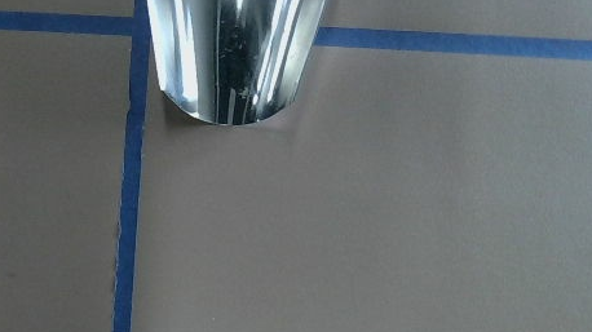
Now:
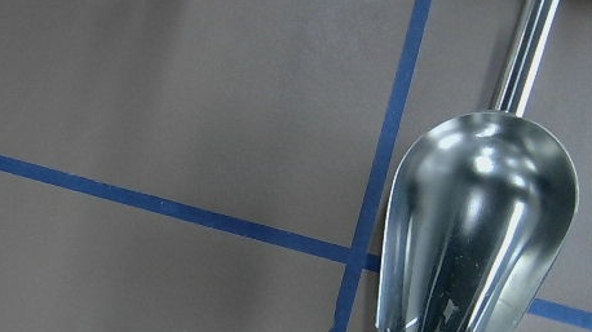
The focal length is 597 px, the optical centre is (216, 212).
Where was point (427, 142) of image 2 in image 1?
out of view
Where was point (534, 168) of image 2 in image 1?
out of view
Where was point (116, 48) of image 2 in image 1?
out of view
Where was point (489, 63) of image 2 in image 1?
out of view
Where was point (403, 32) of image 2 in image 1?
out of view
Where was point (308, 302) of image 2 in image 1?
[97, 88]
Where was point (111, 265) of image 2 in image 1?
out of view
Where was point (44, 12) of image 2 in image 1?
out of view
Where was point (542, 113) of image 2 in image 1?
out of view
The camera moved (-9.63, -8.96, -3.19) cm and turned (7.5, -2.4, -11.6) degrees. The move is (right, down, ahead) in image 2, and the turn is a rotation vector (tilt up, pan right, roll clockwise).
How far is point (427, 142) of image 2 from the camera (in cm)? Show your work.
In image 1: out of view, so can't triangulate
Depth by eye ≈ 33.2 cm
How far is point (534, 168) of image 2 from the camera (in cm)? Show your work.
In image 1: out of view, so can't triangulate
Depth by eye ≈ 32.5 cm
